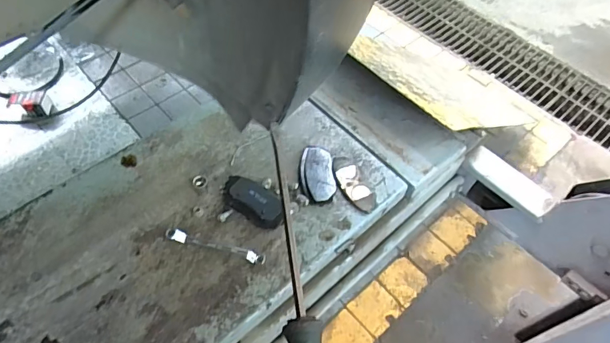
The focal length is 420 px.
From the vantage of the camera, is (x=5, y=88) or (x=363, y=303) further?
(x=5, y=88)

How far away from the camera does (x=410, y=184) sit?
909 millimetres

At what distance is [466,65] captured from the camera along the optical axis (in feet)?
7.376

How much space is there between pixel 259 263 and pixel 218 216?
129 millimetres

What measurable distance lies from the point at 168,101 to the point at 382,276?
47.76 inches

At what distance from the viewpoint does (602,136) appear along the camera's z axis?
2107 millimetres

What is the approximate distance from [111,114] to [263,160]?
1258 mm

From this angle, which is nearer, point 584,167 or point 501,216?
point 501,216

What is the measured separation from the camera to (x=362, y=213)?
852 mm

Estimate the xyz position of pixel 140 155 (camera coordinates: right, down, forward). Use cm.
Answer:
(-35.1, -3.5, 90.5)

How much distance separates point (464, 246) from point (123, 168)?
1267mm

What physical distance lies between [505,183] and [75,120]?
1718 millimetres

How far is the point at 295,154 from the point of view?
94.4cm

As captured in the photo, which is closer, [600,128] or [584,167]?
[584,167]

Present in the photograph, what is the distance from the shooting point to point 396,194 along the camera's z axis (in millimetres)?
896

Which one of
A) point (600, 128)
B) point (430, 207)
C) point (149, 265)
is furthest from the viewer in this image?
point (600, 128)

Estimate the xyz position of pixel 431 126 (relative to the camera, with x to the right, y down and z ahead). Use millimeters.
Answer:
(304, -109, 1017)

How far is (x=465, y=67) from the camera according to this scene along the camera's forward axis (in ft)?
7.345

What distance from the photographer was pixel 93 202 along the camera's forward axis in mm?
837

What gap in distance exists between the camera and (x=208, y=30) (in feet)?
1.410

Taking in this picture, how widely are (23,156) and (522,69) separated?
8.039 ft

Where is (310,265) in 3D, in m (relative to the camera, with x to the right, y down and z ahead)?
(0.011, 0.177, 0.797)

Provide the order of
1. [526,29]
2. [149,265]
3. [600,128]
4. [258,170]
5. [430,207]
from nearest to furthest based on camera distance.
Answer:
[149,265], [258,170], [430,207], [600,128], [526,29]
